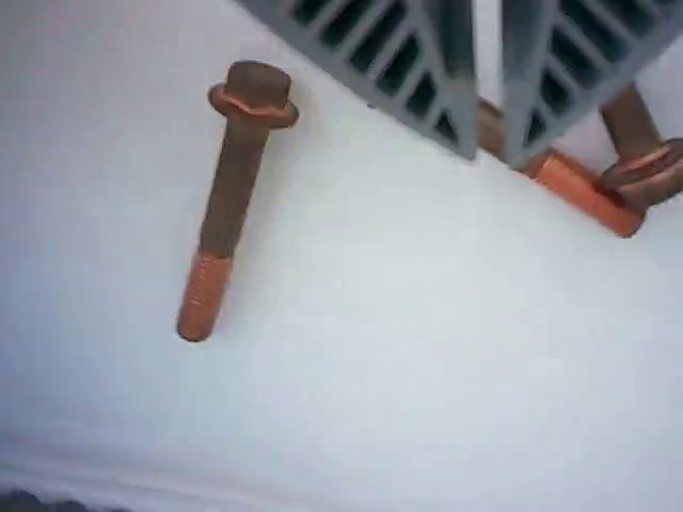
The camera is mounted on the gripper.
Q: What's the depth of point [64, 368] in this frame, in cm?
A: It's about 22.5 cm away.
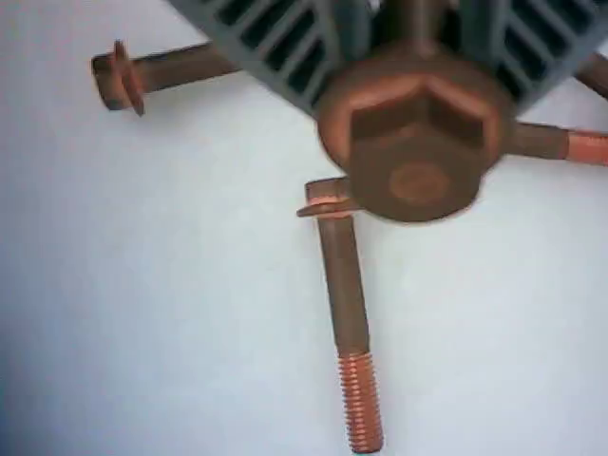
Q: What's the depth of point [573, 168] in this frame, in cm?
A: It's about 24.9 cm away.
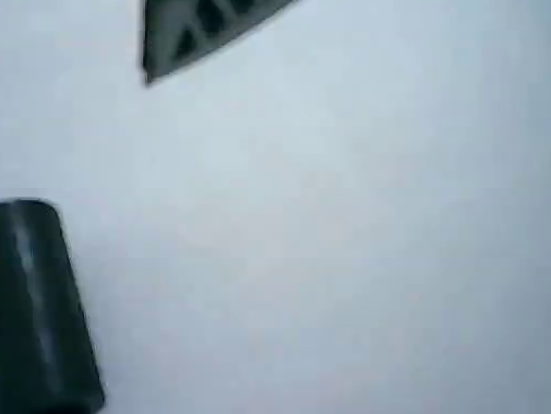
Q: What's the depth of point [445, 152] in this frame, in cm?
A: It's about 22.0 cm away.
